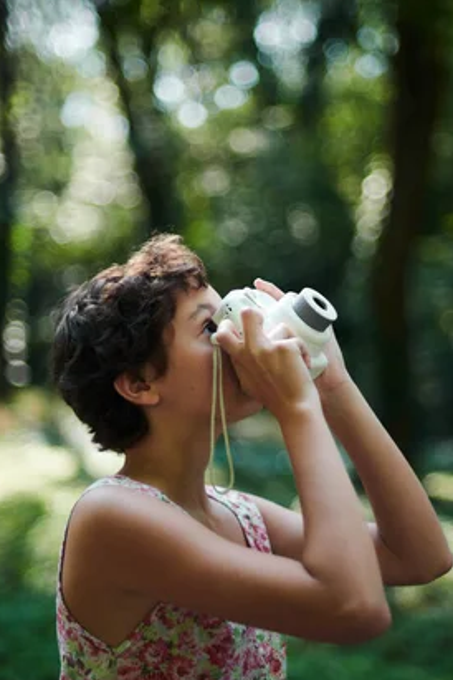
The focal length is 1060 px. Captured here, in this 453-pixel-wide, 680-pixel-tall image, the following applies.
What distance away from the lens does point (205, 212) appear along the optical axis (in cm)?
2036

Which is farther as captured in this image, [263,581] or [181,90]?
[181,90]

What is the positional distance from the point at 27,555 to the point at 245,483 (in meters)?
2.90

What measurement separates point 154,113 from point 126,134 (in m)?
0.69

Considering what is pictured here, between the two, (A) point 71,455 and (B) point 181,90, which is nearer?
(A) point 71,455

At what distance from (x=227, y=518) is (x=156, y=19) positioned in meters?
5.75

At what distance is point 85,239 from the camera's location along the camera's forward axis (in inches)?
952

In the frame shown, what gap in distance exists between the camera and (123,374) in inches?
71.2

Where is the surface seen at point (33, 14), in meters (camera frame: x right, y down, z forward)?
(-1.29, -2.17, 7.08)

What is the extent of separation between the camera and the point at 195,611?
171 cm

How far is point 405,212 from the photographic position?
24.5ft

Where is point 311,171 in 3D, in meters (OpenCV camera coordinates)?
(1.41, -2.79, 17.44)

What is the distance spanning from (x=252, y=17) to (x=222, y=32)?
32.9 feet

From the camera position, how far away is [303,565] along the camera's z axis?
161 cm

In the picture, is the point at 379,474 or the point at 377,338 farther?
the point at 377,338

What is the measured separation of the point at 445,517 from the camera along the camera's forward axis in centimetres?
839

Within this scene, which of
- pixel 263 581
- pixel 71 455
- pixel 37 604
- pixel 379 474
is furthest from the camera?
pixel 71 455

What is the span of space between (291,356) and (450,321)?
11956mm

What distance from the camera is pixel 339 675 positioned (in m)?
5.00

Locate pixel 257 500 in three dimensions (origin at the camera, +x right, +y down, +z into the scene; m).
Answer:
(0.06, 0.32, 2.10)

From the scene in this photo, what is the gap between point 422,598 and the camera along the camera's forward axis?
616 centimetres

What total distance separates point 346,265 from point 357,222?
974 millimetres

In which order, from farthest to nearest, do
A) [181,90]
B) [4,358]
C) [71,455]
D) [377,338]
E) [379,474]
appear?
[181,90] → [4,358] → [71,455] → [377,338] → [379,474]
